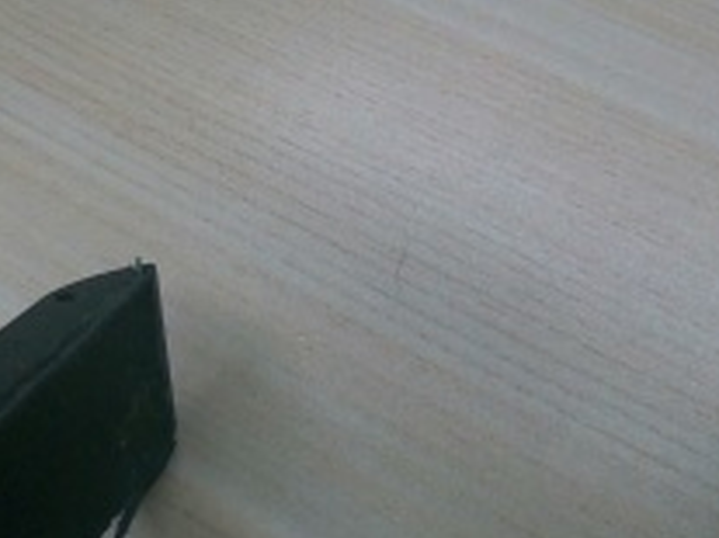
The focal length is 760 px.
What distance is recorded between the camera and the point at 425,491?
0.095 m

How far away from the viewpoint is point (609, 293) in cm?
10.4

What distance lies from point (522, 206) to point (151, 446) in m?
0.060

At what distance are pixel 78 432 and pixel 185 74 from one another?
7.4 centimetres

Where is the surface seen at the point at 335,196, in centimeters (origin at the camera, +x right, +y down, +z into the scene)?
(-0.3, -1.1, 11.5)

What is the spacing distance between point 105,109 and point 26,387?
0.238 feet

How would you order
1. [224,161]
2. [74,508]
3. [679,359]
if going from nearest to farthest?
[74,508] → [679,359] → [224,161]

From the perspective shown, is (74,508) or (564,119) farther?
(564,119)

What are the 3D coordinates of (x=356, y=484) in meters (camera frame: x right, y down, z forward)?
(0.000, 0.027, 0.096)

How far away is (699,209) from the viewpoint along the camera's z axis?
108 millimetres

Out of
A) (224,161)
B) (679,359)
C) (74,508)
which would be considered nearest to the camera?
(74,508)

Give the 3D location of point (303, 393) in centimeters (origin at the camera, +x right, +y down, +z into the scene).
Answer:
(-0.7, 1.7, 10.2)

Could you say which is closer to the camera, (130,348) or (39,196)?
(130,348)

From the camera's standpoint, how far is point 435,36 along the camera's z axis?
127 mm

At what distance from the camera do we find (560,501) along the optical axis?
0.092m

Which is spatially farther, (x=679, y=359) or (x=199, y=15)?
(x=199, y=15)

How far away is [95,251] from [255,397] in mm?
34

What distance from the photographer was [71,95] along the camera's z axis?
0.128 meters

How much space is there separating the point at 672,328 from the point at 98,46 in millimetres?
104

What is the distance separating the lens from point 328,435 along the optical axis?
0.099 m

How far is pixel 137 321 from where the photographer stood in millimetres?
81

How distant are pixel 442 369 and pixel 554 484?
21mm

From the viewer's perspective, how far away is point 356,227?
11.3cm
